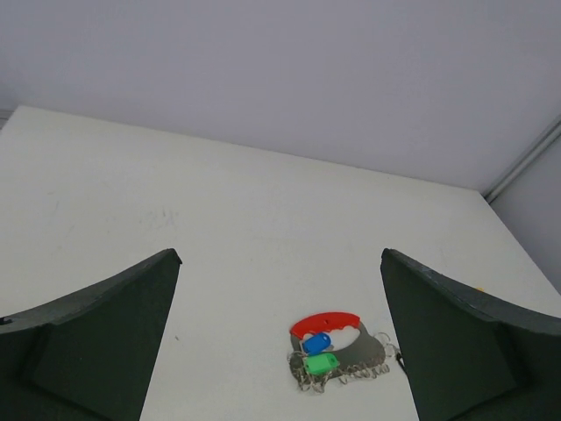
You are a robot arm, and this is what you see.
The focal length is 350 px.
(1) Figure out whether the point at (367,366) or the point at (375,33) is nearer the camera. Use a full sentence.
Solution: From the camera's viewpoint, the closer of the point at (375,33) and the point at (367,366) is the point at (367,366).
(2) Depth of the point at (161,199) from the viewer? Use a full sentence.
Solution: In this image, the depth of the point at (161,199) is roughly 0.553 m.
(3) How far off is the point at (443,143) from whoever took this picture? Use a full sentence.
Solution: The distance from the camera to the point at (443,143) comes out to 0.812 m.
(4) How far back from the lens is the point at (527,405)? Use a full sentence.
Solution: The point at (527,405) is at a depth of 0.065 m.
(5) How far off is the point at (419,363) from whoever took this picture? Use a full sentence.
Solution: Measured from the camera, the point at (419,363) is 0.110 m away.
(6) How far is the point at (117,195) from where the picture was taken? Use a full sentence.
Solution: The depth of the point at (117,195) is 0.529 m.
